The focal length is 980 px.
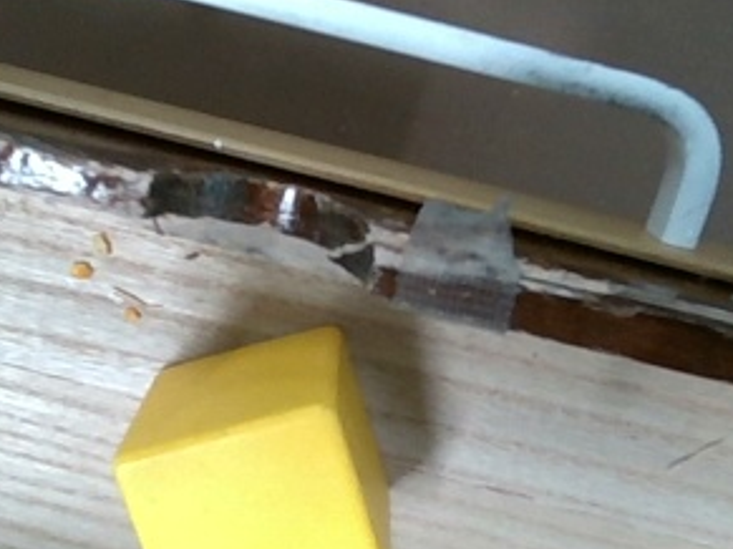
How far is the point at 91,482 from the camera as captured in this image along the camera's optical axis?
0.841 feet

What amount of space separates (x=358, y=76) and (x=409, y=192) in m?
0.159

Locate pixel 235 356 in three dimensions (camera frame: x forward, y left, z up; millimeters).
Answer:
(238, 32, -20)

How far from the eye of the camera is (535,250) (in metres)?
0.181

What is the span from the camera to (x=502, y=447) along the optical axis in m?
0.254

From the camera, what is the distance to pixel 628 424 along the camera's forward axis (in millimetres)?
252

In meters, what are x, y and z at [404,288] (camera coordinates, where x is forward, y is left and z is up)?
(0.168, -0.006, -0.002)

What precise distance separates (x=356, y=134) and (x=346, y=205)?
17.2 cm

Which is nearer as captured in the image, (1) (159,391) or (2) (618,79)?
(2) (618,79)

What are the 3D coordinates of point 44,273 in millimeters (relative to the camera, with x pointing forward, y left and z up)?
(239, 81, 0)

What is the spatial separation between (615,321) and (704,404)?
9.4 cm

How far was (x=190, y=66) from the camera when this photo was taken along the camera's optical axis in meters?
0.339

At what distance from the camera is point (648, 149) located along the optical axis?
34.8cm

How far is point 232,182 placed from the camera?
179 mm

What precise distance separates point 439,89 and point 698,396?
14.4cm

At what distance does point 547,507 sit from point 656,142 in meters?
0.148

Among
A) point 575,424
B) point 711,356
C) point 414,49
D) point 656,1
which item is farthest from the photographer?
point 656,1

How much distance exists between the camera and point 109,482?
0.256 meters

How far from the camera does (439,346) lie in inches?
9.66

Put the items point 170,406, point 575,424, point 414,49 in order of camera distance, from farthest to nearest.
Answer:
1. point 575,424
2. point 170,406
3. point 414,49

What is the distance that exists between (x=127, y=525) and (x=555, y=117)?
19.8 cm

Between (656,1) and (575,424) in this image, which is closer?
(575,424)

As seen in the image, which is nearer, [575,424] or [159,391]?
[159,391]
